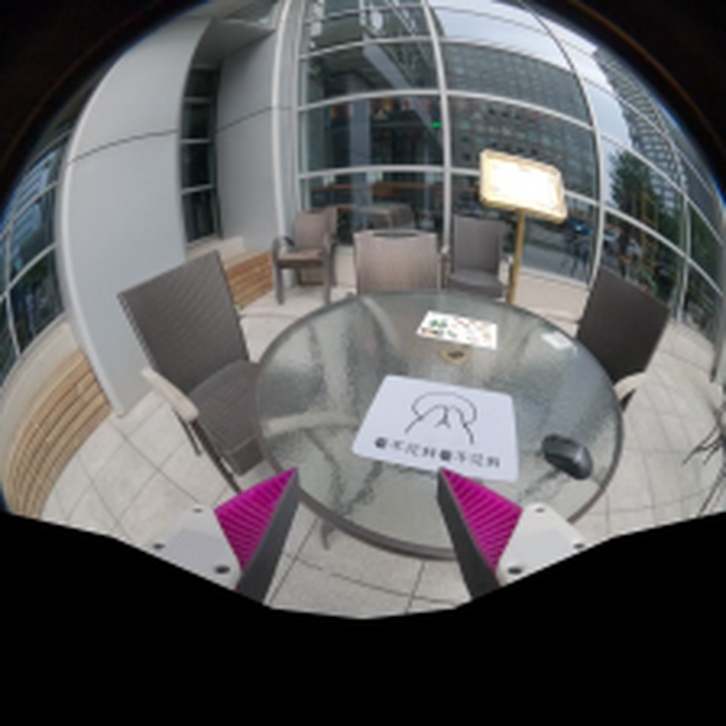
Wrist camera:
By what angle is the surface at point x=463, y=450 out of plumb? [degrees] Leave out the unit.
89

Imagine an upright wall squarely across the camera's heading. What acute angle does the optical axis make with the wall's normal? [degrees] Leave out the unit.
35

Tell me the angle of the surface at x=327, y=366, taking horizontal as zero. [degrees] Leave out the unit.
0

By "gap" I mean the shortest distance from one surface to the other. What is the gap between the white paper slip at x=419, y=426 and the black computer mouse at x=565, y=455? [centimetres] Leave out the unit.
4.2

